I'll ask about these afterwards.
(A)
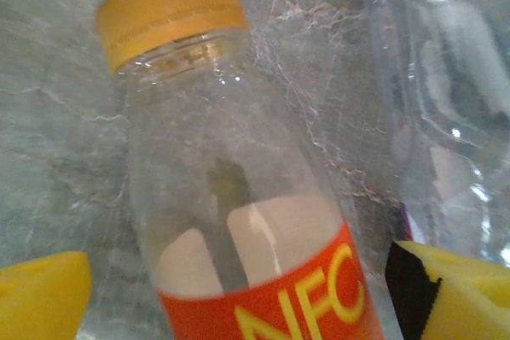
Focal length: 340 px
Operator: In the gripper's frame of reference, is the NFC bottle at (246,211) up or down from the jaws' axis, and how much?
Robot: 2.3 cm up
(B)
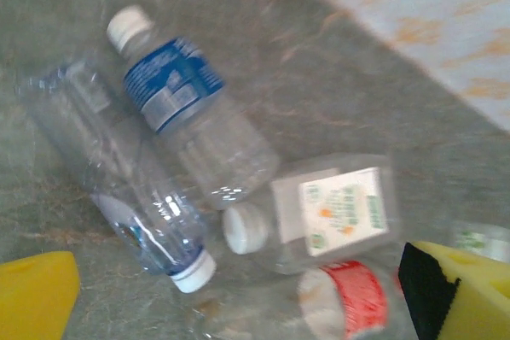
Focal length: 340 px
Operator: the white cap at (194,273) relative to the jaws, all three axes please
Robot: 3.0 cm to the left, 11.8 cm down, 10.1 cm forward
